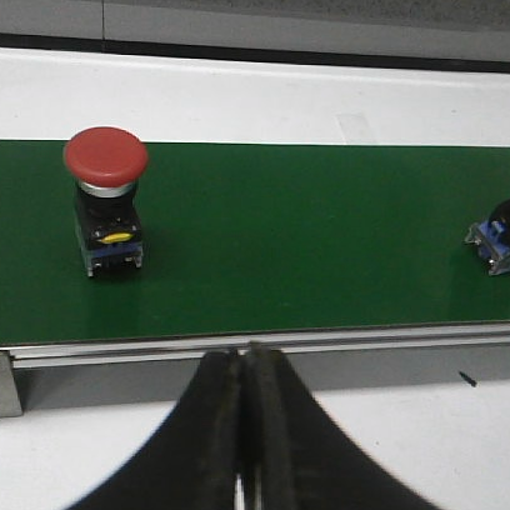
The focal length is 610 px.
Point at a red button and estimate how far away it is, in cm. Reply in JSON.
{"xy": [106, 158], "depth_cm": 27.9}
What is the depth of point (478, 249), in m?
0.38
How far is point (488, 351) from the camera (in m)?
0.42
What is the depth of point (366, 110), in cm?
57.6
